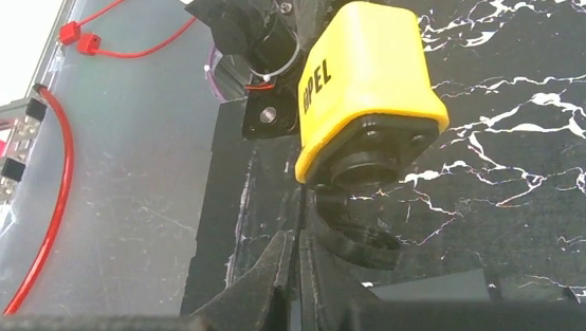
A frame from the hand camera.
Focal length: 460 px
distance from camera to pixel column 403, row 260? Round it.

37 cm

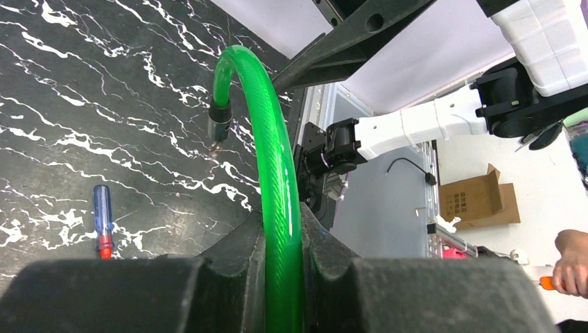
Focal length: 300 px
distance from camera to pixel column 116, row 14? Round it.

48 cm

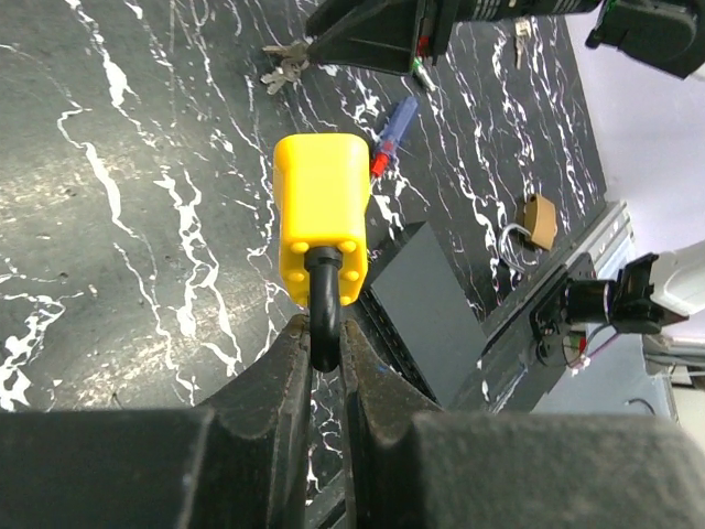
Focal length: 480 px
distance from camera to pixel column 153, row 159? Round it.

31 cm

